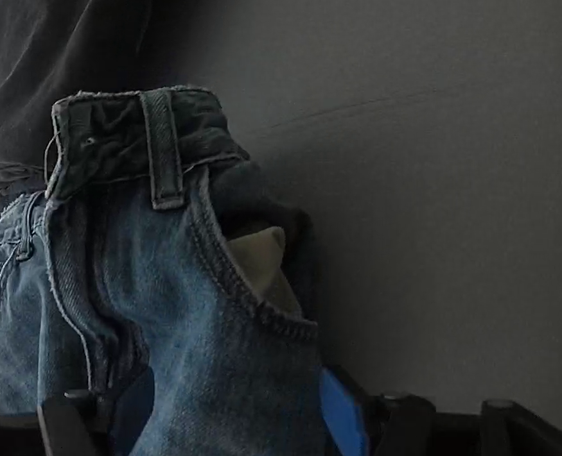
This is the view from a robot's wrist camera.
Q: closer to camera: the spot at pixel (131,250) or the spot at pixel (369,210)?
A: The spot at pixel (131,250) is closest.
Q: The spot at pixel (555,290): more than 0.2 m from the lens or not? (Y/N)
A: N
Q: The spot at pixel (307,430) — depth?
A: Close to 0.169 m.
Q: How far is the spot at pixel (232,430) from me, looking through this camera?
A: Approximately 0.161 m.
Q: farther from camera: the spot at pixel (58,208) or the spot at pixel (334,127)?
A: The spot at pixel (334,127), it's more distant.
